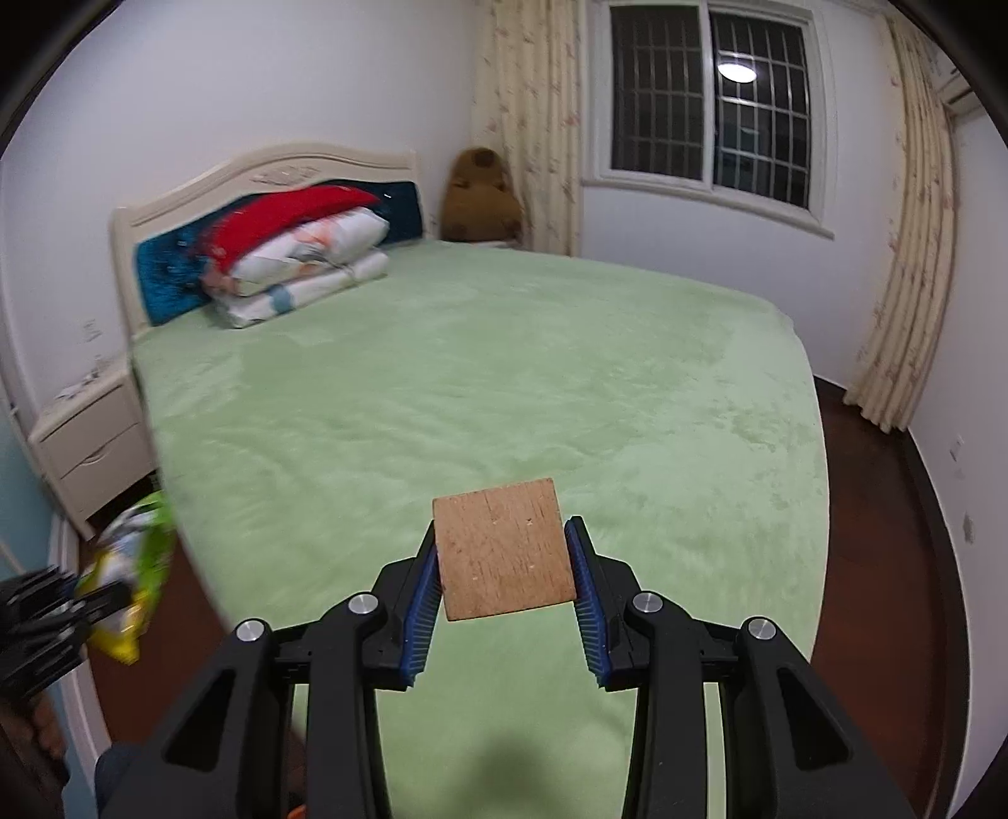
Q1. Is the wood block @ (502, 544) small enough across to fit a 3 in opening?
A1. Yes

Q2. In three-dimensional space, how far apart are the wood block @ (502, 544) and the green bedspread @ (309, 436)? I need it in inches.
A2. Approximately 19.0 in

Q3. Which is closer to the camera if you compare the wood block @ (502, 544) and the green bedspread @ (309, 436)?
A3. The wood block

